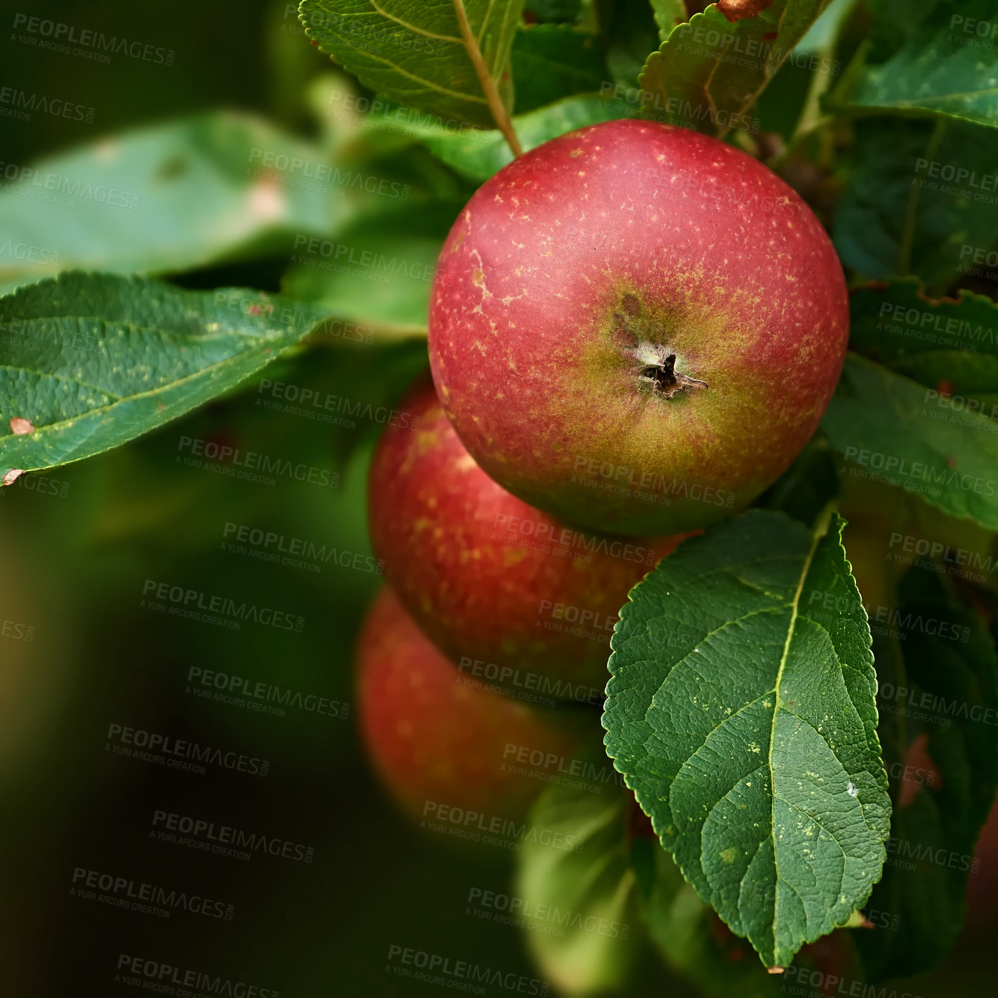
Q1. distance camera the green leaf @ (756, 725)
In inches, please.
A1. 10.4 inches

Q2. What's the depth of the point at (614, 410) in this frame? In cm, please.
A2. 25.6 centimetres

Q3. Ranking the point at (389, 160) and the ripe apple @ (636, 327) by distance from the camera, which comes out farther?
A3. the point at (389, 160)

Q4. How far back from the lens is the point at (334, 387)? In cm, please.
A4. 37.8 centimetres

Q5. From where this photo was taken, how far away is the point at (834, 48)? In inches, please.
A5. 13.3 inches

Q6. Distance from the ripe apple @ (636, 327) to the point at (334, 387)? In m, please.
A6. 0.137 metres

